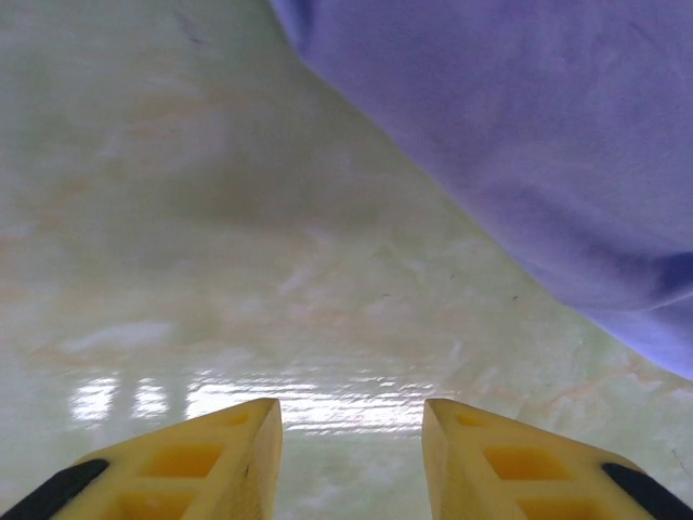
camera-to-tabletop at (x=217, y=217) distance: 12.3 centimetres
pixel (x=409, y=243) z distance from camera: 14.1 centimetres
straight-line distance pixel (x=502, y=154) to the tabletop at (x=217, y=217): 9.4 centimetres
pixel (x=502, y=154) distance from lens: 14.2 centimetres
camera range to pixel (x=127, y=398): 12.9 centimetres
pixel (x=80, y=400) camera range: 12.5 centimetres
